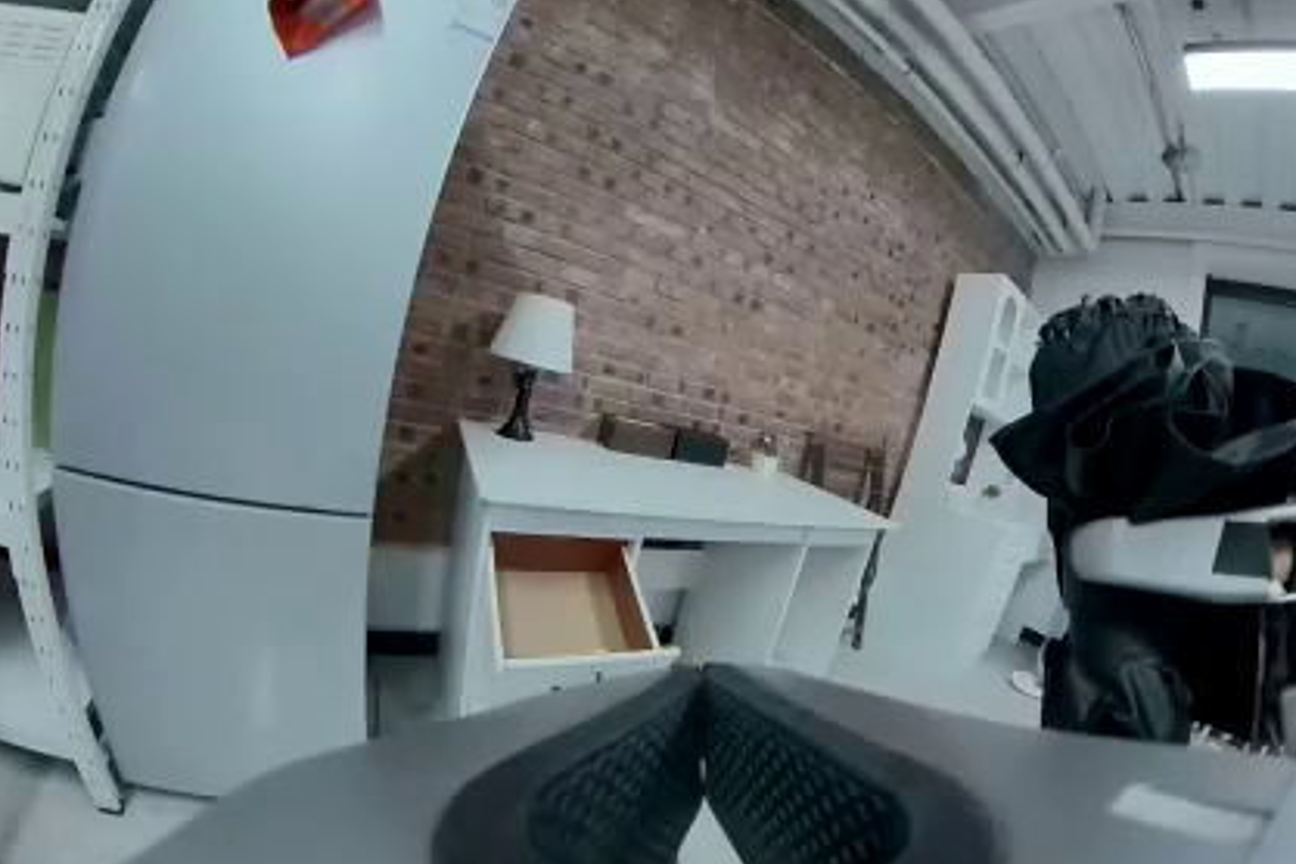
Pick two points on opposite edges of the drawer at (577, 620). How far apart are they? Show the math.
Real span ≈ 30.1 cm
Edges: (492, 620), (648, 620)
Apparent span = 648 - 492 = 156 px
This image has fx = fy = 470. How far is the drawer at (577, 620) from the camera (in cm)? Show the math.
Distance from the camera = focal length * real span / apparent span = 470 * 30.1 / 156 = 90.7 cm
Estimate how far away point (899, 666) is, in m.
2.063
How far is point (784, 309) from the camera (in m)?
1.724
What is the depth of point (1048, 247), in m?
2.712
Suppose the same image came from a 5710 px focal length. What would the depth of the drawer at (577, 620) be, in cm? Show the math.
Distance from the camera = focal length * real span / apparent span = 5710 * 30.1 / 156 = 1101.7 cm
